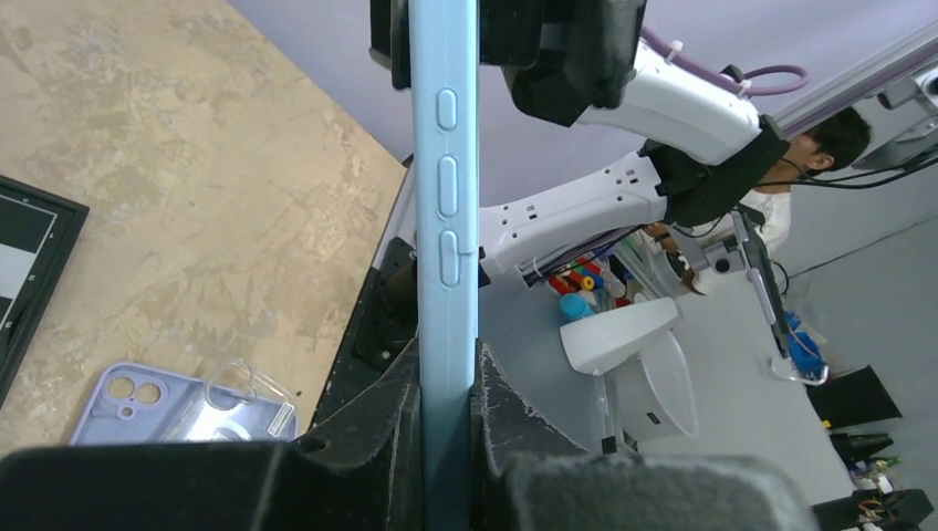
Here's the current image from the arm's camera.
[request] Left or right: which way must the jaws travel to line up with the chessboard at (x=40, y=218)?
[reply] Left
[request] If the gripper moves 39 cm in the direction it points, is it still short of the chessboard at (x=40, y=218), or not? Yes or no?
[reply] No
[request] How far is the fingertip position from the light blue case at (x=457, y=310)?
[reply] 56 mm
